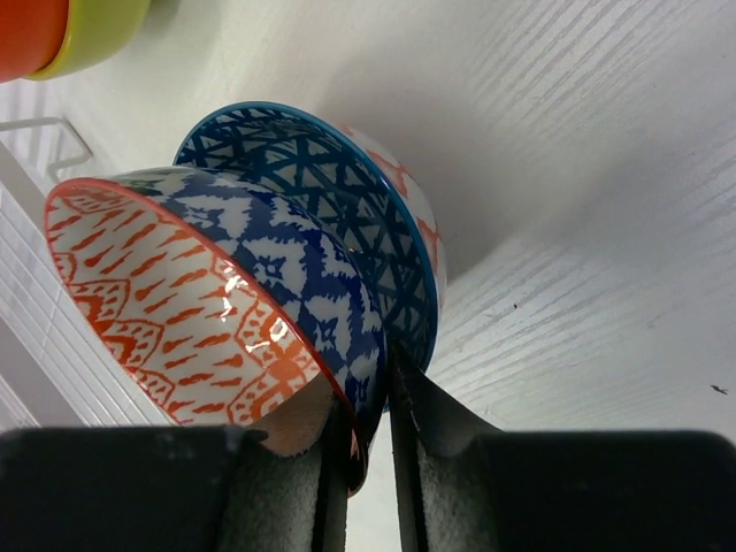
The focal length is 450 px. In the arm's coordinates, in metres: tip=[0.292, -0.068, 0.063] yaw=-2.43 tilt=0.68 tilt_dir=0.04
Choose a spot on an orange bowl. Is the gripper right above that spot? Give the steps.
Orange bowl: at (31, 23)
Going straight down, the gripper lands at: (407, 307)
Offset right in the picture ≈ -0.122 m
Offset up in the picture ≈ 0.093 m
Picture right, in the arm's axes = (cos(yaw), sin(yaw)) = (cos(-2.43), sin(-2.43)) = (-0.757, -0.653)
Picture up, in the arm's axes = (-sin(yaw), cos(yaw)) = (0.653, -0.757)
Move = offset right × picture right + offset up × picture up = -0.122 × (-0.757, -0.653) + 0.093 × (0.653, -0.757) = (0.153, 0.009) m
New position = tip + move = (0.292, -0.068) + (0.153, 0.009) = (0.445, -0.059) m
Length of the move = √(0.153² + 0.009²) = 0.153 m
Lined up (within 0.02 m)? 0.153 ≥ 0.02, so no
